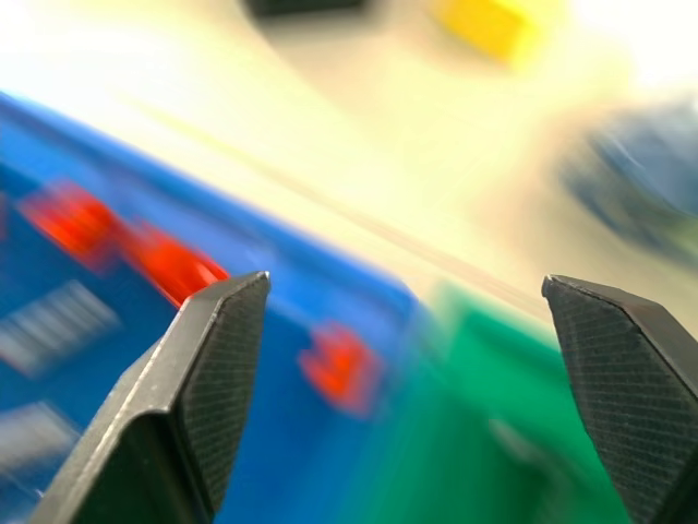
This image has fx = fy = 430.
Could you figure out which of pixel 199,153 and pixel 648,429 is farther away?
Answer:
Pixel 199,153.
Looking at this photo, what's the depth of pixel 179,507? (Unit: centimeters) Round it.
Answer:
6 cm.
Not the pixel distance, the real one: how far is pixel 77,202 from pixel 135,373? (Unit: centimeters) Round it.
Answer:
21 cm.
Pixel 77,202 vs pixel 135,373, which is nearer the lens?
Answer:
Pixel 135,373.
please estimate depth for pixel 626,367
(Unit: centimeters) Round it.
Answer:
7 cm.
How far does pixel 384,237 lie from the point of view of this shot? (Unit: centimeters) Round it.
Answer:
27 cm.
Between pixel 199,153 and pixel 648,429, what's the distance? (Unit: centimeters) Round it.
Answer:
28 cm.
